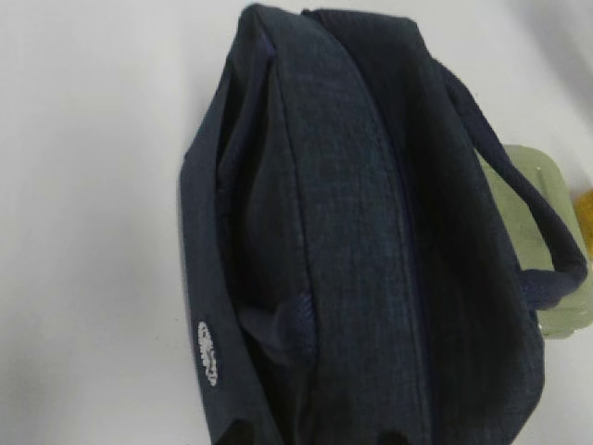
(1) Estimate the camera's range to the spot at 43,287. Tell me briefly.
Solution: 35.0 centimeters.
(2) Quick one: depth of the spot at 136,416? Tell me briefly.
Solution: Estimated at 33.5 centimeters.
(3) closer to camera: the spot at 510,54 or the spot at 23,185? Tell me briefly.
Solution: It's the spot at 23,185.
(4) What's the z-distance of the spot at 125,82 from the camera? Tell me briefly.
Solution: Maybe 39.6 centimeters.
